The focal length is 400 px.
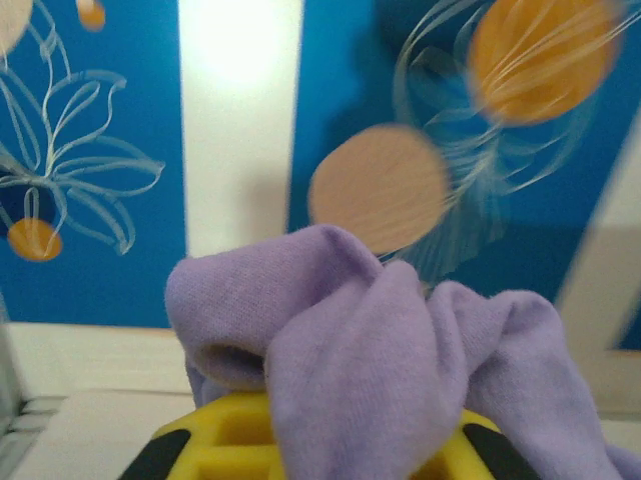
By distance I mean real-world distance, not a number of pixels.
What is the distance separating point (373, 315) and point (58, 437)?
0.65 metres

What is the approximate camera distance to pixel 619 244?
0.55 m

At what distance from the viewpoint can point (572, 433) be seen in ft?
0.27

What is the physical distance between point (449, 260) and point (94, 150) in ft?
1.52

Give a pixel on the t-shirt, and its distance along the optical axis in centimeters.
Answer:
(401, 370), 6.0 centimeters

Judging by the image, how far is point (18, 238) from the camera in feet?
1.60

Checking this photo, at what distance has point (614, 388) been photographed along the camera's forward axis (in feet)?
2.24

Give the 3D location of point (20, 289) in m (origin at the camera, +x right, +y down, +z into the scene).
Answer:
(-0.400, 0.067, 0.519)

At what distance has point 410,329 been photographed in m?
0.07

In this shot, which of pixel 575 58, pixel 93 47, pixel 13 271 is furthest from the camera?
pixel 13 271

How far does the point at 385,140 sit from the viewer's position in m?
0.46

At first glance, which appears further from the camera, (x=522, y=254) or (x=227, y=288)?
(x=522, y=254)

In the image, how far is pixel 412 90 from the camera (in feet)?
1.44

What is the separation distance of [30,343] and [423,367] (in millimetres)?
673

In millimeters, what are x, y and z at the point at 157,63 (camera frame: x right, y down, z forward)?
(-171, -185, 410)

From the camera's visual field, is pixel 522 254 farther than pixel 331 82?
Yes

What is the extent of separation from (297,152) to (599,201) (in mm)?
404

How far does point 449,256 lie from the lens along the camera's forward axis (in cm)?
54.0
